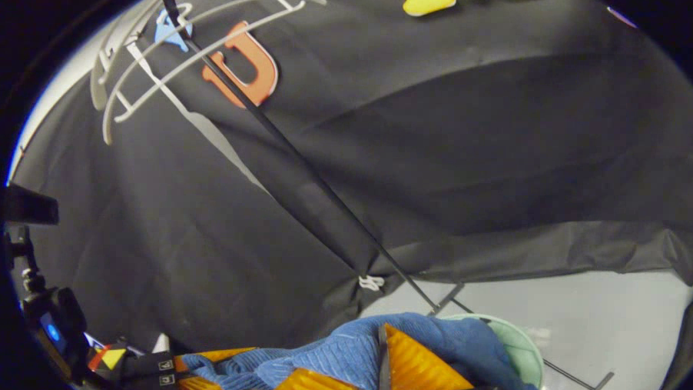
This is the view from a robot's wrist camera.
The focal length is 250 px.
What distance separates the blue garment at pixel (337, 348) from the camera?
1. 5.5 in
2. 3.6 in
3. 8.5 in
2

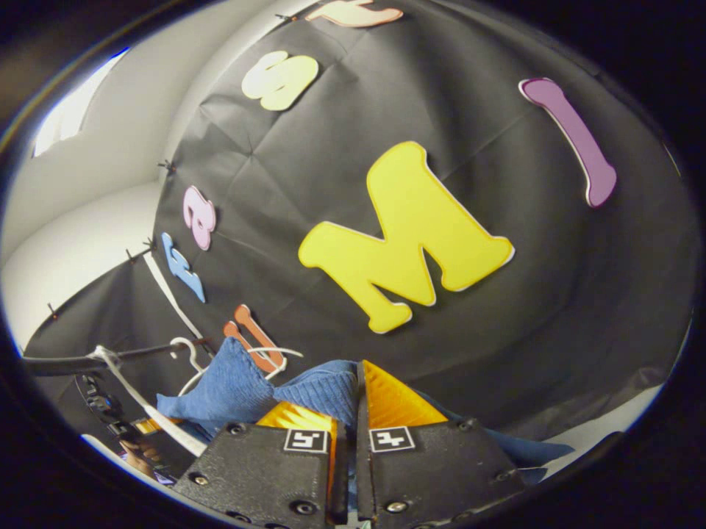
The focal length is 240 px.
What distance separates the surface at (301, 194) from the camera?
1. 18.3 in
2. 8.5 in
1

